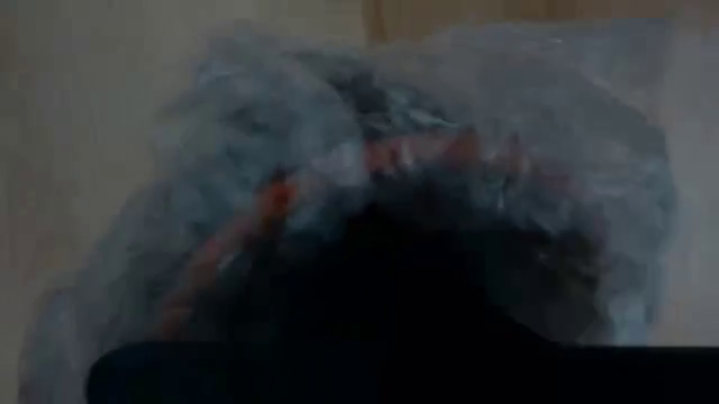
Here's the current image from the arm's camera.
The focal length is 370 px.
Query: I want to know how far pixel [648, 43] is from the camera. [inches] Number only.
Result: 7.3
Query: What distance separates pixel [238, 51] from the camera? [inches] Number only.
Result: 6.0
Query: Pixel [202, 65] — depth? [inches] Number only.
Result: 5.9
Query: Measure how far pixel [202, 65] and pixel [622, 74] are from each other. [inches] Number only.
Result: 8.1
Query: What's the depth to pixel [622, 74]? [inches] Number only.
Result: 7.4
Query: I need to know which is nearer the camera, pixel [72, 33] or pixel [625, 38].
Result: pixel [72, 33]
